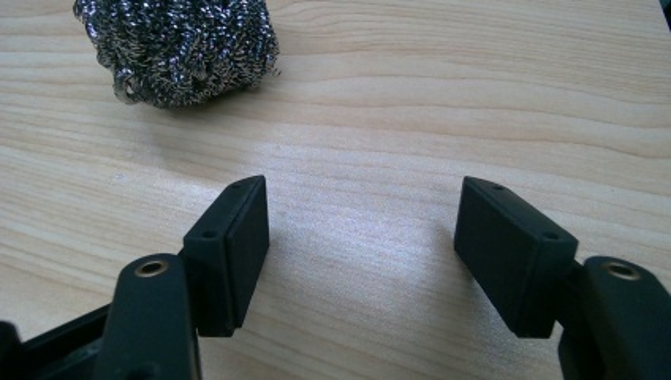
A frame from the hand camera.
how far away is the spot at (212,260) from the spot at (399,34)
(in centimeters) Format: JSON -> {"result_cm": 13.7}
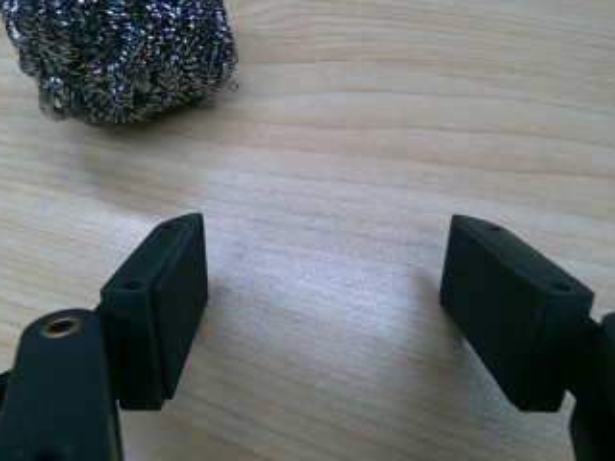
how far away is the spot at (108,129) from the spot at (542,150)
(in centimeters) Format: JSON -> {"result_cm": 14.0}
